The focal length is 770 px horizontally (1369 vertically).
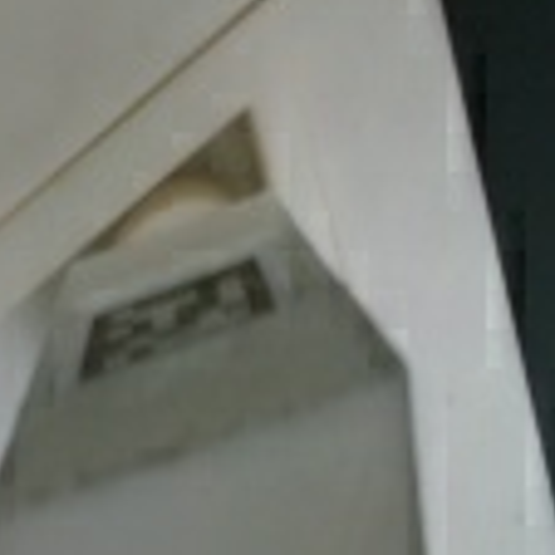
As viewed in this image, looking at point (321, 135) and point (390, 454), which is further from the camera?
point (321, 135)

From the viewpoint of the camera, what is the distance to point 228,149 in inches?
4.46

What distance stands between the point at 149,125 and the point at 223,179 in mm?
12

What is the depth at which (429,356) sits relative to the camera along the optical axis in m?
0.12

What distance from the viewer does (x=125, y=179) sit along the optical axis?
0.377ft

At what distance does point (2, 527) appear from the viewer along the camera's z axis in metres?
0.06

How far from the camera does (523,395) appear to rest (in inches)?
4.75

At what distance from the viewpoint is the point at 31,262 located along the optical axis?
11.6 cm

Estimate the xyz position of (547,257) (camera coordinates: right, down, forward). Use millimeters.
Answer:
(48, -2, 147)

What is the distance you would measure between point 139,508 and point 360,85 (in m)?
0.07

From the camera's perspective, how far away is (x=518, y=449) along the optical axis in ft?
0.40

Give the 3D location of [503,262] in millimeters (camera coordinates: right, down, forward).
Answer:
(40, -1, 146)

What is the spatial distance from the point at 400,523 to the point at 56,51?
7.3cm

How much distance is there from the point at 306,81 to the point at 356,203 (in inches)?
0.49

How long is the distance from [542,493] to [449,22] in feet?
0.16

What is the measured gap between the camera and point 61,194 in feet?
0.38

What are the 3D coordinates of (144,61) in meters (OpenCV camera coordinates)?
(-0.019, -0.018, 0.112)

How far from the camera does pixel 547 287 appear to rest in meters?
0.15

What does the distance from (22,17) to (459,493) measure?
0.08 metres

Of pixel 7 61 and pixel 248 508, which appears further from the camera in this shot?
pixel 7 61
